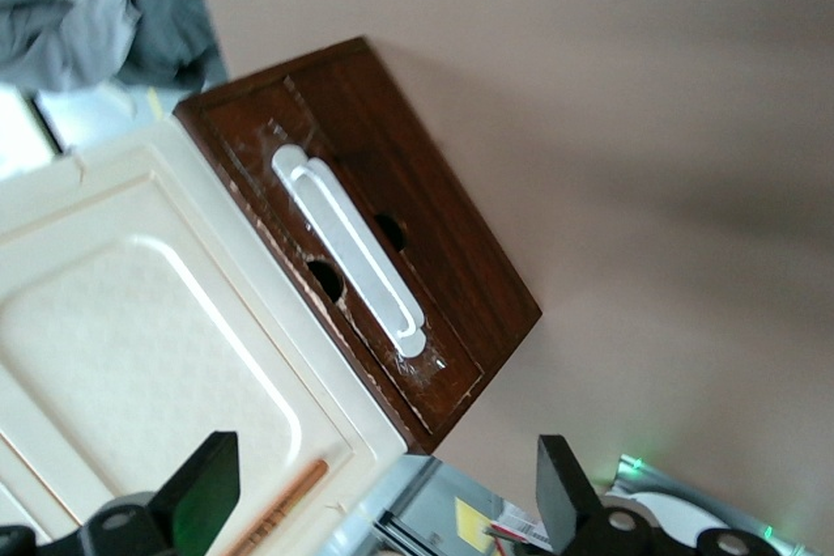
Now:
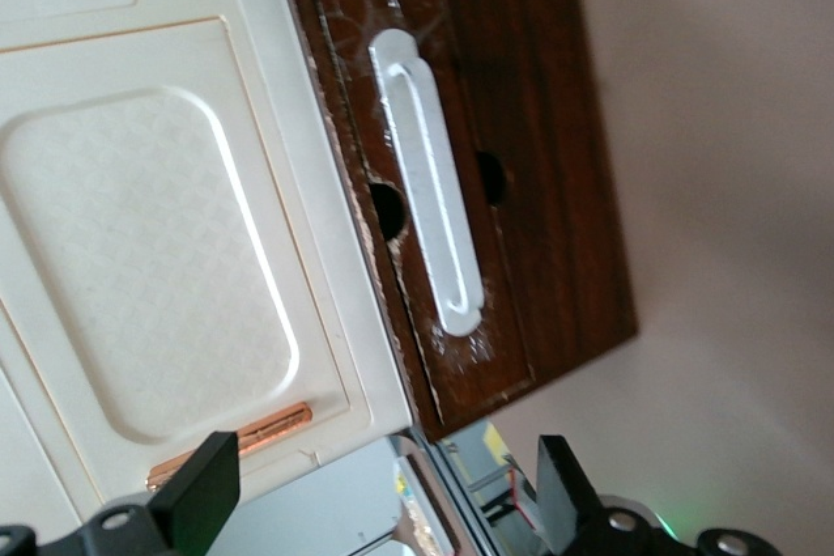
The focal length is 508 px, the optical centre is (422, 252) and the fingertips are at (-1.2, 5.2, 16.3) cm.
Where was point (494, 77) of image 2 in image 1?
[366, 159]
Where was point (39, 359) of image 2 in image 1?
[73, 504]
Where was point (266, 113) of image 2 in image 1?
[207, 235]
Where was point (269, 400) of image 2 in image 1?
[287, 469]
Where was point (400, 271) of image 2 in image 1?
[353, 321]
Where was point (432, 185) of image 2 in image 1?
[355, 246]
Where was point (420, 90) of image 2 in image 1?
[323, 179]
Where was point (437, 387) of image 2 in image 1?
[415, 405]
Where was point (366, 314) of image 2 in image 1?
[338, 367]
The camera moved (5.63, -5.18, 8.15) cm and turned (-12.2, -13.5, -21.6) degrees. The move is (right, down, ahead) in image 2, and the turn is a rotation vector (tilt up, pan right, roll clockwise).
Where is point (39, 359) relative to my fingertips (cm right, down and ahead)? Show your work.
In image 1: (73, 504)
Lens distortion: small
Corrected for the turn = (73, 504) rotated by (12.2, 13.5, 21.6) degrees = (201, 262)
Parallax in x = 201 - 39 = 162 px
Pixels from centre = 201 - 422 = -221 px
Depth = (focal length * move right - pixels from centre * move ahead) / parallax = (508 * 5.63 - (-221) * 8.15) / 162 = (2860.04 - (-1801.15)) / 162 = 4661.19 / 162 = 28.8 cm
Right of the camera ≈ -21.9 cm
Down from the camera ≈ 6.1 cm
Offset = (right, down, depth) - fingertips = (-21.9, 6.1, 28.8) - (-1.2, 5.2, 16.3) = (-20.7, 0.9, 12.5) cm
If I closed now, would that point be between the fingertips? no
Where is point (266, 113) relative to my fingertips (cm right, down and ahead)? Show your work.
In image 1: (207, 235)
Lens distortion: small
Corrected for the turn = (207, 235) rotated by (12.2, 13.5, 21.6) degrees = (370, 76)
Parallax in x = 370 - 266 = 104 px
Pixels from centre = 370 - 422 = -52 px
Depth = (focal length * move right - pixels from centre * move ahead) / parallax = (508 * 5.63 - (-52) * 8.15) / 104 = (2860.04 - (-423.8)) / 104 = 3283.84 / 104 = 31.6 cm
Right of the camera = (x - centre x) * depth / focal length = (266 - 422) * 31.6 / 508 = -9.7 cm
Down from the camera = (y - centre y) * depth / focal length = (113 - 252) * 31.6 / 508 = -8.6 cm
Offset = (right, down, depth) - fingertips = (-9.7, -8.6, 31.6) - (-1.2, 5.2, 16.3) = (-8.5, -13.8, 15.3) cm
If I closed now, would that point be between the fingertips? no
